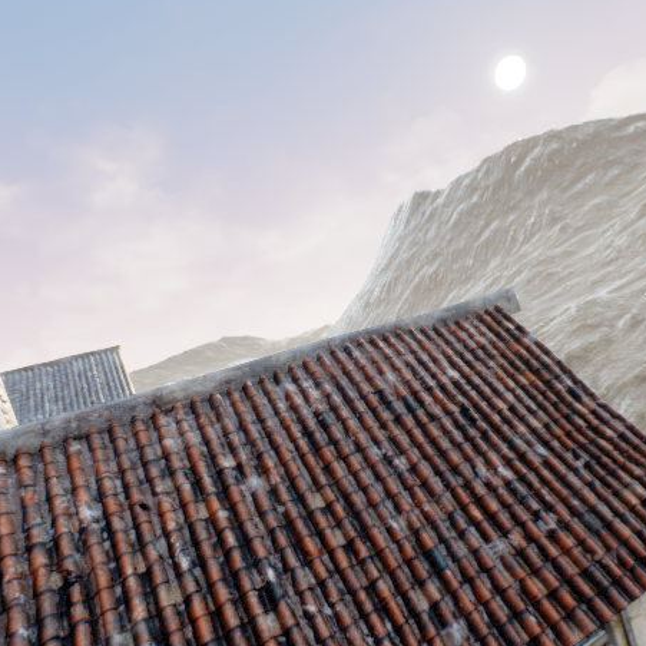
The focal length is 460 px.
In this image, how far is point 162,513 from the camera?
13.1 feet

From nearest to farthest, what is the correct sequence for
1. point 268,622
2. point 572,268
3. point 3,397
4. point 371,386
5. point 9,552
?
1. point 268,622
2. point 9,552
3. point 371,386
4. point 3,397
5. point 572,268

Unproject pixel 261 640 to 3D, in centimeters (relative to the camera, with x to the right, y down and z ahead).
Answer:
(-47, 244, 328)

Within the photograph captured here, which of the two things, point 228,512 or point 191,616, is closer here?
point 191,616

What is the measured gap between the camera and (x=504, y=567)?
388 centimetres

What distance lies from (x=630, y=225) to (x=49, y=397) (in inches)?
2586

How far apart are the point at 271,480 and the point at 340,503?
0.70 metres

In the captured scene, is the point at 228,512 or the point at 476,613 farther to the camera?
the point at 228,512

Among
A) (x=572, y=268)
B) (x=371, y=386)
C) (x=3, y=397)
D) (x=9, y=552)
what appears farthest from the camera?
(x=572, y=268)

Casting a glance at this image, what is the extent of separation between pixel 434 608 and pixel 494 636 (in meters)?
0.52

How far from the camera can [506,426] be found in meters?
5.21

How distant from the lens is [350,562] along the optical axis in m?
3.82

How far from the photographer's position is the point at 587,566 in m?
3.89

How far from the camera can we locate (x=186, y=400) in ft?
16.5

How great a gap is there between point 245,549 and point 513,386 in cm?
380

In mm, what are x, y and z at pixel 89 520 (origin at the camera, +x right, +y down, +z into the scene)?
(-2016, 1728, 3891)

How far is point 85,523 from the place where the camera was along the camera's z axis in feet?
12.7

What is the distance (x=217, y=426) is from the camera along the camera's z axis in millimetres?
4837

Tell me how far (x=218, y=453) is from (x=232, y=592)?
134cm

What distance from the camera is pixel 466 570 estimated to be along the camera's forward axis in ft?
12.5

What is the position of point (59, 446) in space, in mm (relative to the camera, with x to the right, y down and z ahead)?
(-2564, 1226, 4480)

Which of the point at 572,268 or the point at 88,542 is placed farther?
the point at 572,268

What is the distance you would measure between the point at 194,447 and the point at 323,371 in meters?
1.77
